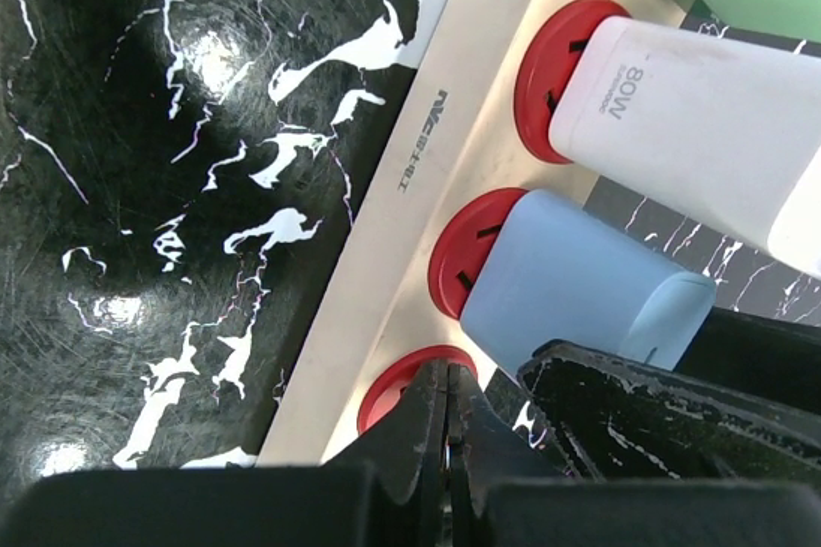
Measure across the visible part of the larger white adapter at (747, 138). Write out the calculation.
Real span ≈ 3.0 cm
Endpoints: (706, 224), (789, 52)
Apparent span = √((789 - 706)² + (224 - 52)²) = 191 px
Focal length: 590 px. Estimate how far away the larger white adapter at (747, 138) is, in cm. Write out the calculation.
Depth = focal length · real span / apparent span = 590 · 3.0 / 191 = 9.3 cm
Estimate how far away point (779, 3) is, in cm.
10.4
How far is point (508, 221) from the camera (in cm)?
13.5
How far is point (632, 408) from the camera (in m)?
0.105
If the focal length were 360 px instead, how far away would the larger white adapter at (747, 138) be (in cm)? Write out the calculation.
Depth = focal length · real span / apparent span = 360 · 3.0 / 191 = 5.7 cm
